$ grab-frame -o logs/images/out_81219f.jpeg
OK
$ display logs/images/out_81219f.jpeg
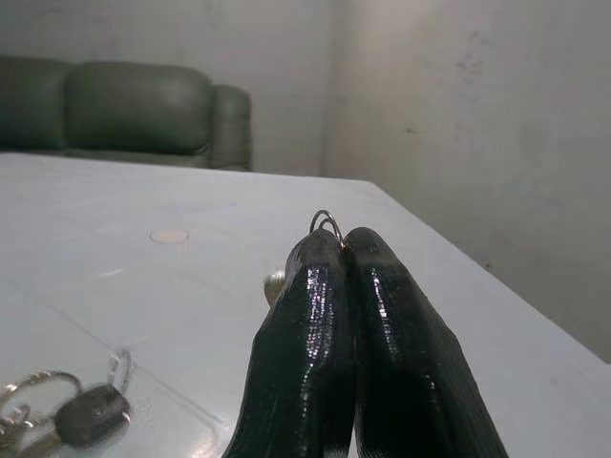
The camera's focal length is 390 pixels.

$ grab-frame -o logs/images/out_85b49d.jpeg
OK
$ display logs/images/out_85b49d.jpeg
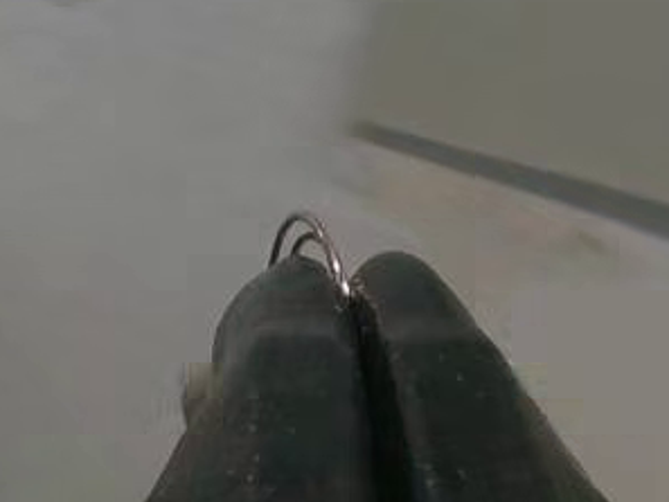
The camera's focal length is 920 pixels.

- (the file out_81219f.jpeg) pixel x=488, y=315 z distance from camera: 14.5 in
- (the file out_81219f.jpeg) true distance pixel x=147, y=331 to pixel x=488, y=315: 11.9 in
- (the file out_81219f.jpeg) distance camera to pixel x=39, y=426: 7.8 in
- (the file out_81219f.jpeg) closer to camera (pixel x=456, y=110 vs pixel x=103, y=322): pixel x=103, y=322
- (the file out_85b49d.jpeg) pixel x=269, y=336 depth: 3.0 in
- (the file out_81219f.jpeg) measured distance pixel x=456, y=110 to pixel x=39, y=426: 32.4 in
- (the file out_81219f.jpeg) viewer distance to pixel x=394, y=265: 3.0 in
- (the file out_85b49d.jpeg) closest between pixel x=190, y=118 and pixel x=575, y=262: pixel x=575, y=262
